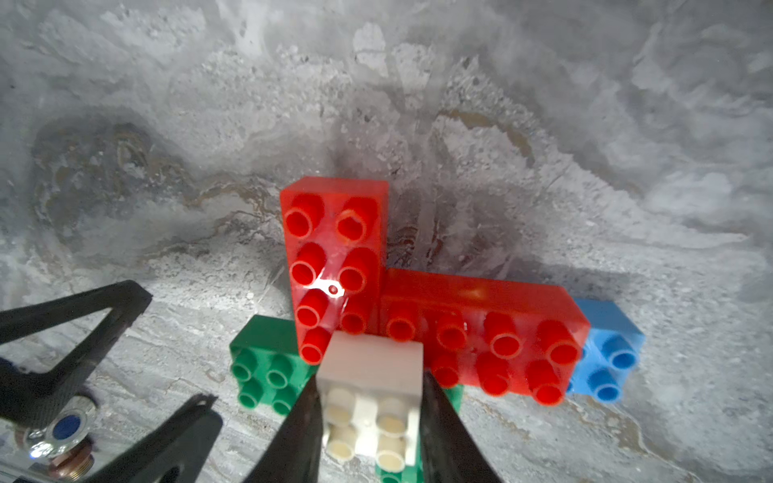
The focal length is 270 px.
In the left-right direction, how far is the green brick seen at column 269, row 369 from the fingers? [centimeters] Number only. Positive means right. -4.1
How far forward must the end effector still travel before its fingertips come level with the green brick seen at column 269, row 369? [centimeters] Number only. 0.9
